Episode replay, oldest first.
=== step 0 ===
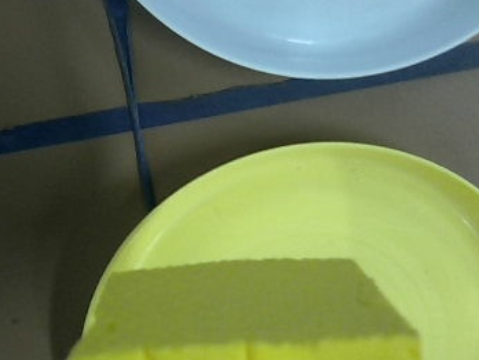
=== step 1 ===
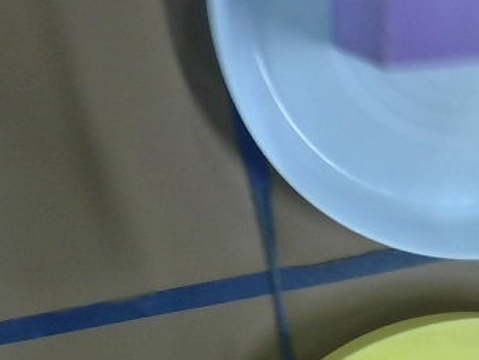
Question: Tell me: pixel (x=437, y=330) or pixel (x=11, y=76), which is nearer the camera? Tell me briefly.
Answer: Looks like pixel (x=11, y=76).

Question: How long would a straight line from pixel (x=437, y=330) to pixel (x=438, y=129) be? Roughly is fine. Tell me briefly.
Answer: My estimate is 82 mm.

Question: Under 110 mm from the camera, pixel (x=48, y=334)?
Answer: nope

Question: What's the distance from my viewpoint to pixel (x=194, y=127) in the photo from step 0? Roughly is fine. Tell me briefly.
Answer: It's 251 mm away.

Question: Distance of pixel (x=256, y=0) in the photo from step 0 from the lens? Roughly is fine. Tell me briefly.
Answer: About 236 mm.

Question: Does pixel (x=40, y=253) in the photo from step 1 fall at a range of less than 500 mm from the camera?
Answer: yep

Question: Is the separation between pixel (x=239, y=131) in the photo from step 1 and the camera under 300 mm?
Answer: yep

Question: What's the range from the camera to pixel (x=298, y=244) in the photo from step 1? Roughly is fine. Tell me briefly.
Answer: It's 253 mm away.

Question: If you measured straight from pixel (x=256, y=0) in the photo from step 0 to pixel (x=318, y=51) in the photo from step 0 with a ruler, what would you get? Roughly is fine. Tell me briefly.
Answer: roughly 30 mm

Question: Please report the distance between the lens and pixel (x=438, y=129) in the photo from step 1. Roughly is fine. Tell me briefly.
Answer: Somewhere near 242 mm.

